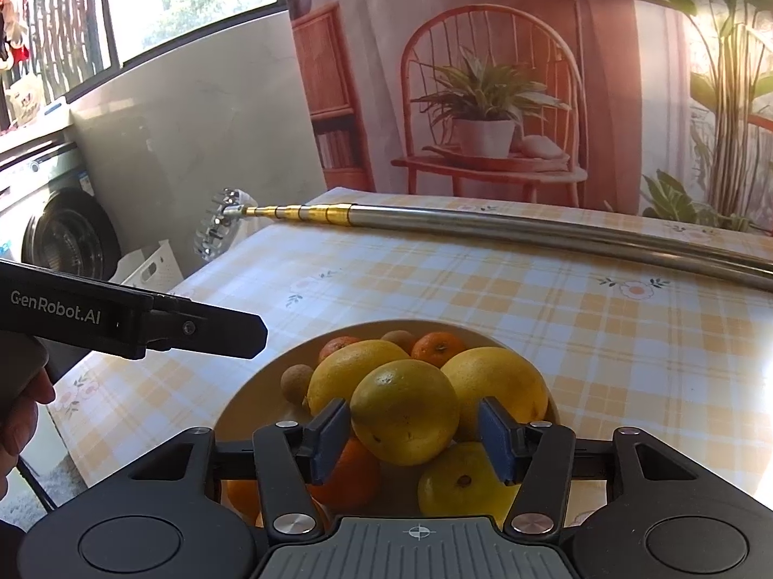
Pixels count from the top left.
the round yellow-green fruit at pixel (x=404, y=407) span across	3.7 cm
